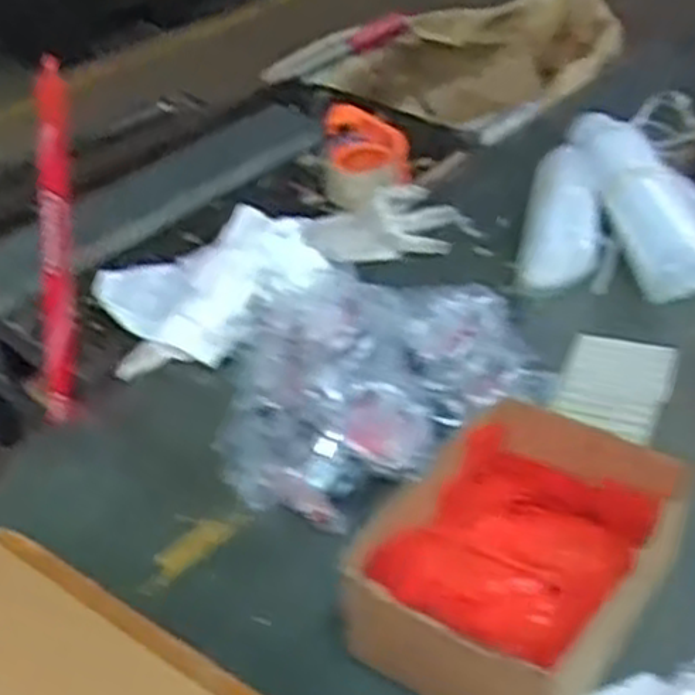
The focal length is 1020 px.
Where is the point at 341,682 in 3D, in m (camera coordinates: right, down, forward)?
(-0.004, 0.220, 0.670)

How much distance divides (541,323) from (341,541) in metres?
0.285

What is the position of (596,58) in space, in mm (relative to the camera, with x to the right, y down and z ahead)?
(406, -471, 1668)

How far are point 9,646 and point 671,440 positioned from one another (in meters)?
0.525

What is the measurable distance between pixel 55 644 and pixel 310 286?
351mm

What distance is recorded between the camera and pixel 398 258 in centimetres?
102.4

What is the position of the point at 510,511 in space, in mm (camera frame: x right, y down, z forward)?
(114, 116, 720)

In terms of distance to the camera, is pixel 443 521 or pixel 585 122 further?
pixel 585 122

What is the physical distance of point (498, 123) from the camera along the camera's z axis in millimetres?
1309

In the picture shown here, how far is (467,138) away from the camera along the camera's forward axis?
1236 mm

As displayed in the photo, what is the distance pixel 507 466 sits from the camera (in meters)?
0.738

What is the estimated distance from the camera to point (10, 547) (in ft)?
2.262

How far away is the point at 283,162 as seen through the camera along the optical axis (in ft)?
3.964

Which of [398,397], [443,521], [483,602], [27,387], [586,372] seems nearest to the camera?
[483,602]

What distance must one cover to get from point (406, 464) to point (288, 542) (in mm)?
109

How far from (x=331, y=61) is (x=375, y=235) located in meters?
0.654

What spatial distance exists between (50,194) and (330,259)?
0.279 m

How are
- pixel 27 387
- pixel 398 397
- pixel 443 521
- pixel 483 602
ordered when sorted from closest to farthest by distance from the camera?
pixel 483 602, pixel 443 521, pixel 398 397, pixel 27 387

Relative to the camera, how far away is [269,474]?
78.2cm

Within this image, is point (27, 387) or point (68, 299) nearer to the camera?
point (68, 299)

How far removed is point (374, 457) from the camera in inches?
30.46

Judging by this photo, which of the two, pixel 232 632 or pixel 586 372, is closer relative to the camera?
pixel 232 632

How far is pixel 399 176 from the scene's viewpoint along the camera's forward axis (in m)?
1.125
